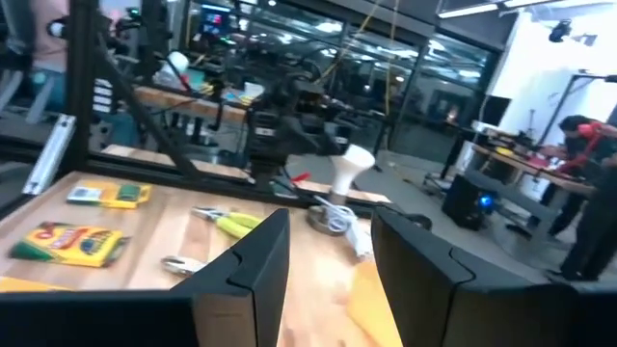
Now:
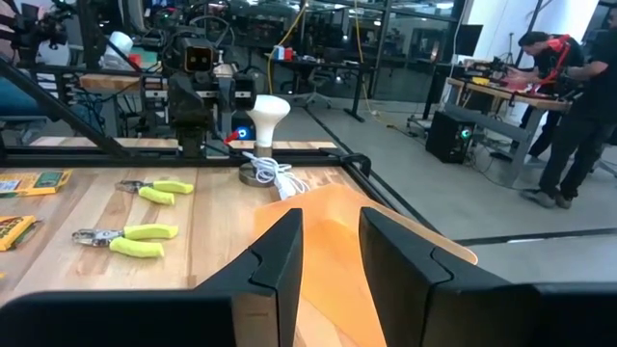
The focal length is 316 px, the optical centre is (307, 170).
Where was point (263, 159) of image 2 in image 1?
[339, 207]
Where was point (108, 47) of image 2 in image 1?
[166, 65]
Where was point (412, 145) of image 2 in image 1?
[427, 203]
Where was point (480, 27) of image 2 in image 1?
[508, 100]
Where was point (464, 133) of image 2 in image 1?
[484, 200]
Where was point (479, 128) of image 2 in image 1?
[498, 198]
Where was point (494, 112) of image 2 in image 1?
[514, 184]
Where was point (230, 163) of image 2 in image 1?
[298, 204]
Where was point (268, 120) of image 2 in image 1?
[351, 170]
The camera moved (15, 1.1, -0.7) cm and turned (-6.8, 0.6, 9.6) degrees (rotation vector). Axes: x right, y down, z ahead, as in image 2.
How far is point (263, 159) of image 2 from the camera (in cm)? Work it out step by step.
Same point in image 1: (339, 207)
Lens distortion: small
Without the rotation = (339, 207) rotated by (6.8, -0.6, -9.6) degrees = (338, 164)
Parallax in x = 338 - 263 = 75 px
Pixels from centre = 338 - 307 = 31 px
Depth = (focal length * move right - pixels from centre * move ahead) / parallax = (316 * 15 - 31 * (-0.7)) / 75 = (4740 - (-21.7)) / 75 = 4761.7 / 75 = 63.5 cm
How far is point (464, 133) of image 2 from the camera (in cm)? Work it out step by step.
Same point in image 1: (484, 200)
Lens distortion: small
Without the rotation = (484, 200) rotated by (6.8, -0.6, -9.6) degrees = (479, 133)
Parallax in x = 479 - 464 = 15 px
Pixels from centre = 479 - 307 = 172 px
Depth = (focal length * move right - pixels from centre * move ahead) / parallax = (316 * 15 - 172 * (-0.7)) / 15 = (4740 - (-120.4)) / 15 = 4860.4 / 15 = 324.0 cm
